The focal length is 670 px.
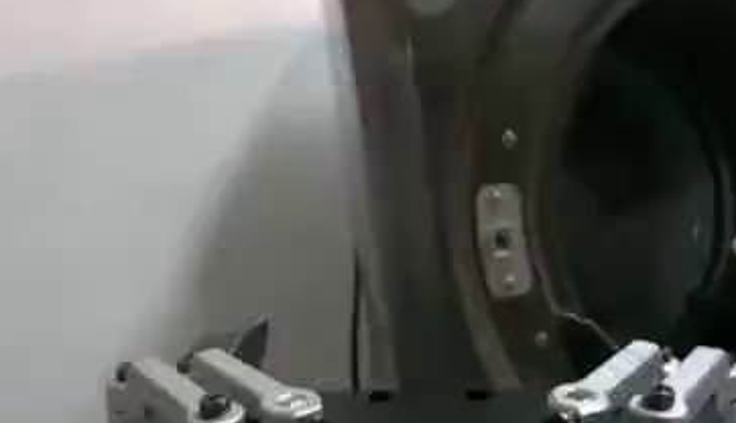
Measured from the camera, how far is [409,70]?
2.008ft

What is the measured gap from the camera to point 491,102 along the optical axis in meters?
0.61

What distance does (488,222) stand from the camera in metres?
0.61

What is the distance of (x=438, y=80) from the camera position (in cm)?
61.0

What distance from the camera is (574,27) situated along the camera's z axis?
1.965 feet

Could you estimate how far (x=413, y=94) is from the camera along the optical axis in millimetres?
620

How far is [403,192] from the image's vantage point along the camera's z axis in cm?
64.0

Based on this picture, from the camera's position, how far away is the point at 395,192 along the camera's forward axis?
2.119ft

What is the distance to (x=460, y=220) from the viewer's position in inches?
24.32
